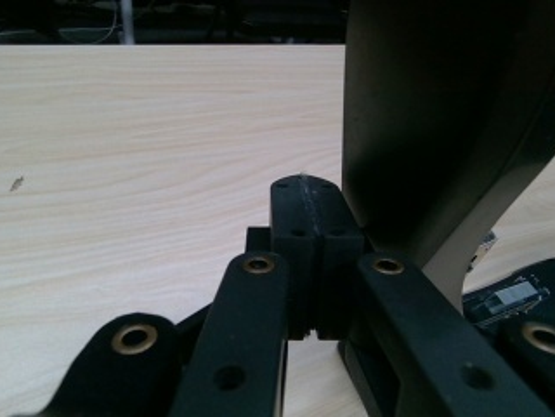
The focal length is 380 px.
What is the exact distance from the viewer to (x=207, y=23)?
1932 millimetres

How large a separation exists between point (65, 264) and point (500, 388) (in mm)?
261

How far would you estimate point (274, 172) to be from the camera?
1.143 feet

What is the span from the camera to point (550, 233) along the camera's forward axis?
36.9 cm

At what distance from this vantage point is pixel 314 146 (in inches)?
15.20

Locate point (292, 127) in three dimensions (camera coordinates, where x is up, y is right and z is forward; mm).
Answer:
(86, 16, 402)

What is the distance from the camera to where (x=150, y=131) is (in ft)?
1.154

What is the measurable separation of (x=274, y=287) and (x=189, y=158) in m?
0.285

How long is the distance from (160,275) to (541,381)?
0.235 metres

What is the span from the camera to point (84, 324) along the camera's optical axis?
0.224 meters

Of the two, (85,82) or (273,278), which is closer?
(273,278)

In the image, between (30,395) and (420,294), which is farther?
(30,395)

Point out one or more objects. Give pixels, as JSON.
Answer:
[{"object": "stapler lid", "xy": [463, 113]}]

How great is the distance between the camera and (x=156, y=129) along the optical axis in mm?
356

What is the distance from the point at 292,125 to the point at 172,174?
0.481 feet

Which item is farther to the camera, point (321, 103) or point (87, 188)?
point (321, 103)

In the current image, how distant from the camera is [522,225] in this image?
1.211 feet

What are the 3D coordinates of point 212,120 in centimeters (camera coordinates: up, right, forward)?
(8.9, -6.6, 38.1)
